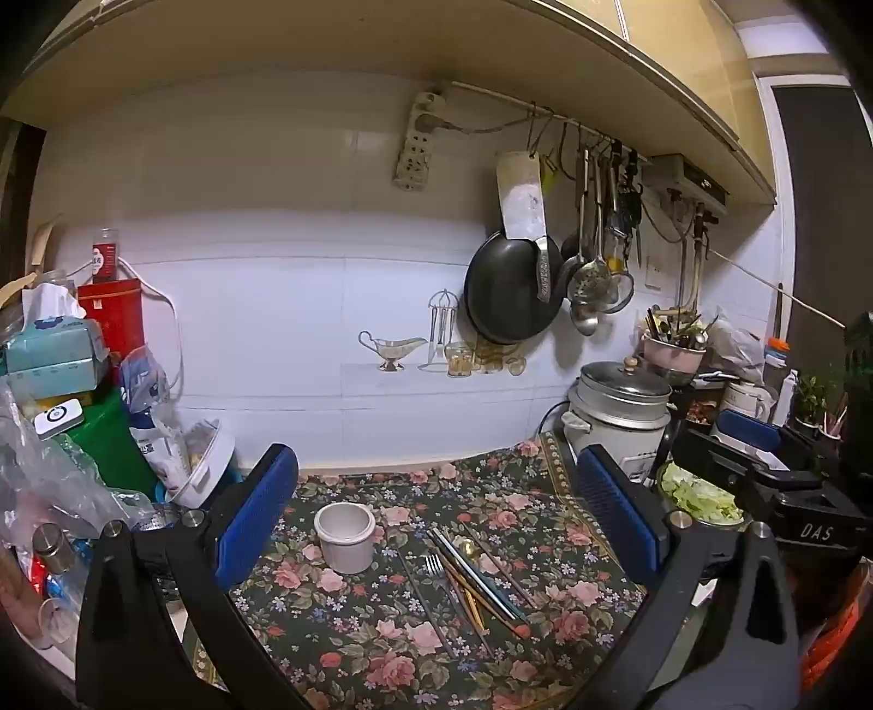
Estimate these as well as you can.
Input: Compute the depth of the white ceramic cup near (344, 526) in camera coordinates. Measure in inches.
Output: Looks like 18.5 in.
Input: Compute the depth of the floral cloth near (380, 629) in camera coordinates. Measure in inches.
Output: Looks like 13.3 in.
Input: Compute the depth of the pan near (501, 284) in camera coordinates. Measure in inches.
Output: Looks like 23.2 in.
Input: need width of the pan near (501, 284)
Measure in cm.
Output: Just about 15.1 cm.
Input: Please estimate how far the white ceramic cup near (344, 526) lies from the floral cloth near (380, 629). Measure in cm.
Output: Roughly 18.2 cm.
